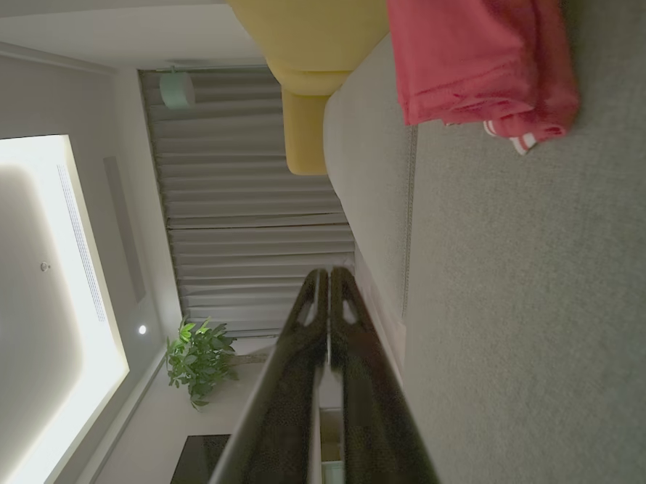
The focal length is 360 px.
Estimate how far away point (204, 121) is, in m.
3.507
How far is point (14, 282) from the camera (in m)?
2.383
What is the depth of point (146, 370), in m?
3.851
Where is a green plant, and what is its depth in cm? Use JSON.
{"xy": [200, 352], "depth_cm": 337.4}
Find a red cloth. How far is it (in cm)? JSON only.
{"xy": [485, 71], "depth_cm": 15.0}
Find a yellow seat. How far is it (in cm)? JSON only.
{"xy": [307, 3], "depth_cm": 58.8}
